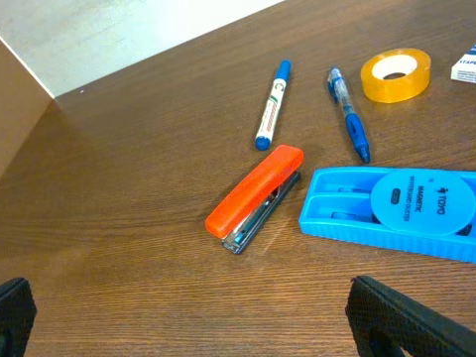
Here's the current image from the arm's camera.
Scanning the image like a line of Arabic text, which would you come to first, the blue pen at (336, 83) or the orange stapler at (237, 218)? Format: JSON Answer: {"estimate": "the blue pen"}
If the camera had to dodge the yellow tape roll at (396, 72), which way should it dodge, right or left? Format: JSON Answer: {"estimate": "left"}
If this photo were flipped top to bottom, which half would the blue pen at (336, 83) appear in, left or right? Format: JSON Answer: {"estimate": "right"}
If you stuck a marker halfway between the orange stapler at (237, 218) and the yellow tape roll at (396, 72), which side of the marker would the orange stapler at (237, 218) be on, right or left? Format: JSON Answer: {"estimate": "left"}
